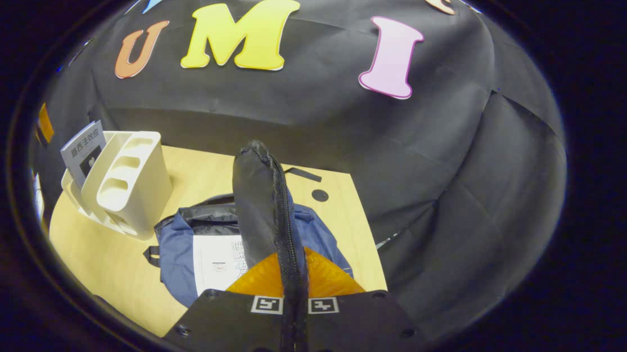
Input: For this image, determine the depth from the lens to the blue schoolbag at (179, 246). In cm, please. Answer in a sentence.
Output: In this image, the depth of the blue schoolbag at (179, 246) is roughly 28.0 cm.
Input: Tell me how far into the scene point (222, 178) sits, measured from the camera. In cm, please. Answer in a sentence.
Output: Looking through the camera, point (222, 178) is about 55.3 cm away.
